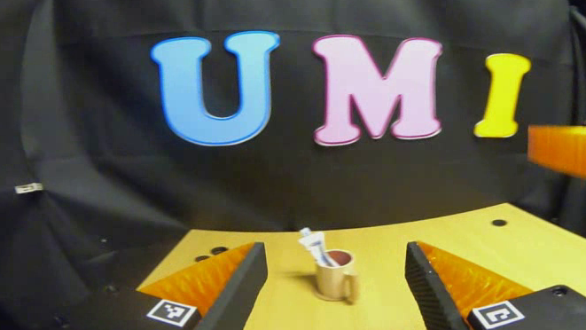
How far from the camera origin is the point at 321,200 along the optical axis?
0.827m

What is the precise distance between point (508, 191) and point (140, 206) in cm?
123.6

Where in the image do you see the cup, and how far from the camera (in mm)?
(335, 278), 519 mm

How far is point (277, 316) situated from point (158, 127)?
0.621 metres

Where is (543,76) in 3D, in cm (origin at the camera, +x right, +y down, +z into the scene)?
(85.2, -31.0, 64.3)

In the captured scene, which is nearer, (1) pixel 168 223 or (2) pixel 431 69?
(2) pixel 431 69

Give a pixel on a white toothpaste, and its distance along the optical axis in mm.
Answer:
[314, 246], 524 mm

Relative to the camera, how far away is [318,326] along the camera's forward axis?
0.454 metres

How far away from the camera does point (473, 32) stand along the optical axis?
0.633 m

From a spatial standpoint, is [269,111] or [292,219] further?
[292,219]

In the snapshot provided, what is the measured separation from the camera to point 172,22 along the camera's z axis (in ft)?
2.156

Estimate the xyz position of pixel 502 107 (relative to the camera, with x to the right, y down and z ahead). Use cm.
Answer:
(65.5, -18.4, 70.0)

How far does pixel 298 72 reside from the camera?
0.702 m

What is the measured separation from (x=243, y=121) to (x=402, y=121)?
43.4 centimetres

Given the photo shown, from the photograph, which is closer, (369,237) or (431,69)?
(431,69)

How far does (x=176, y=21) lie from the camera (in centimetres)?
65.6

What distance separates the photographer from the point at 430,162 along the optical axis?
30.33 inches

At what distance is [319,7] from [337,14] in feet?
0.176

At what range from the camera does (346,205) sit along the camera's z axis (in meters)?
0.828
